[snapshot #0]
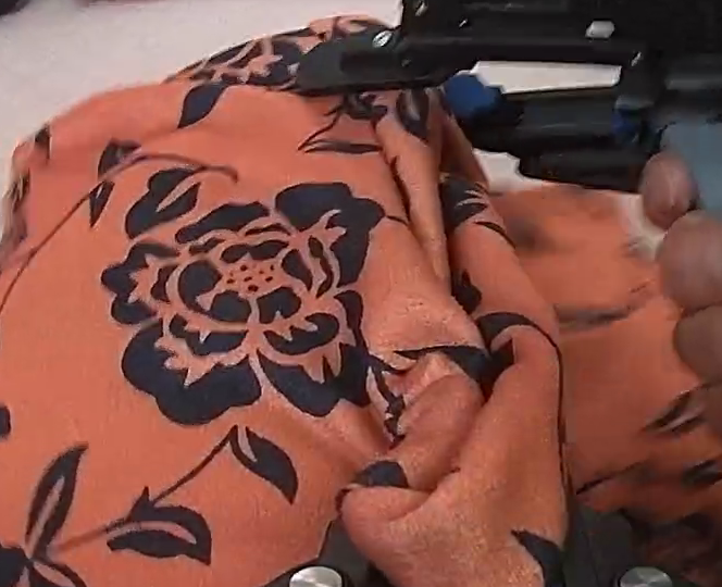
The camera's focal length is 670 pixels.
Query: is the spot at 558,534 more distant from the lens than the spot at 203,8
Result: no
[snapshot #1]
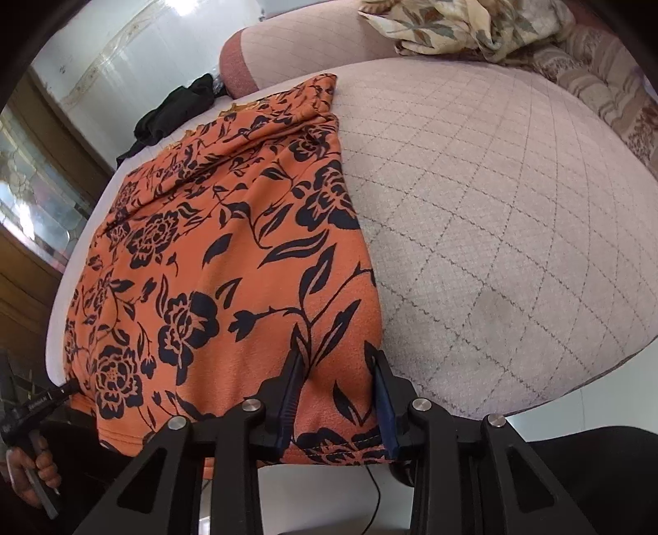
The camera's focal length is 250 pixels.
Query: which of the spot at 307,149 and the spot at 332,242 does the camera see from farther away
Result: spot at 307,149
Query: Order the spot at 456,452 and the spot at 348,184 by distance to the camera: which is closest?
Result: spot at 456,452
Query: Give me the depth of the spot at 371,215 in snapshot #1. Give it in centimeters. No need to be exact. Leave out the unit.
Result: 16
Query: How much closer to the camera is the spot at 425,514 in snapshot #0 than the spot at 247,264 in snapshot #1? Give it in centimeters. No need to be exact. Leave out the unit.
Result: 7
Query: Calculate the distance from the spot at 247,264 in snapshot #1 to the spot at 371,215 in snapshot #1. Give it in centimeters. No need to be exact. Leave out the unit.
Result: 8
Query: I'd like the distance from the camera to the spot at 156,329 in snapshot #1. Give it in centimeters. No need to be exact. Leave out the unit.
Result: 16
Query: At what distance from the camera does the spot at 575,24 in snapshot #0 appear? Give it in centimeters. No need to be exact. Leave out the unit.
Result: 11
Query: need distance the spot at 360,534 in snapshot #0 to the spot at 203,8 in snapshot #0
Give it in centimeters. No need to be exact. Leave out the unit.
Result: 53
